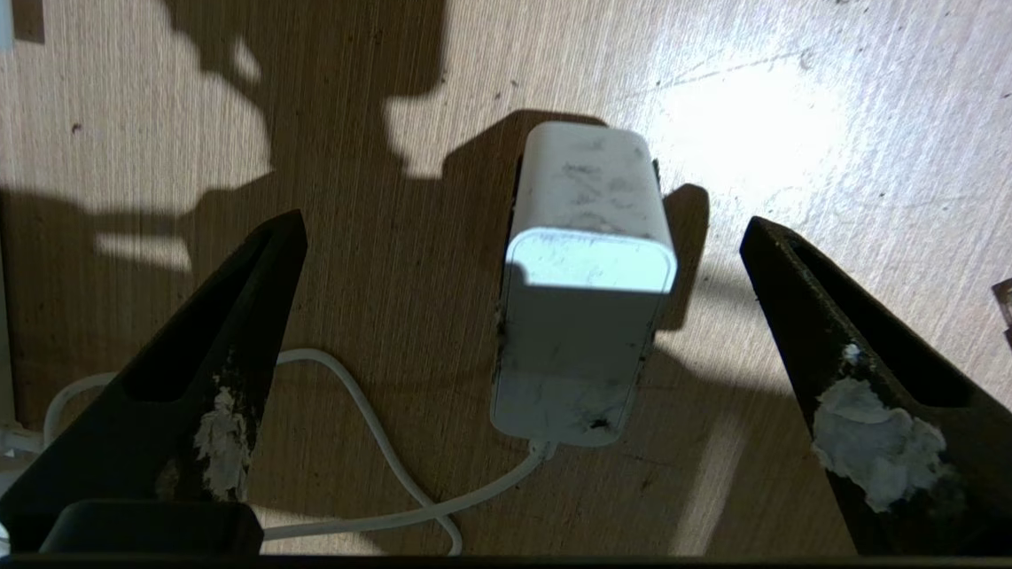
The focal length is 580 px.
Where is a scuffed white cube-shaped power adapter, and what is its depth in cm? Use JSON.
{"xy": [592, 260], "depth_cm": 9.8}
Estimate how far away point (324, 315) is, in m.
0.178
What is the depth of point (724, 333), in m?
0.166
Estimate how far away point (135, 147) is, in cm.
16.6
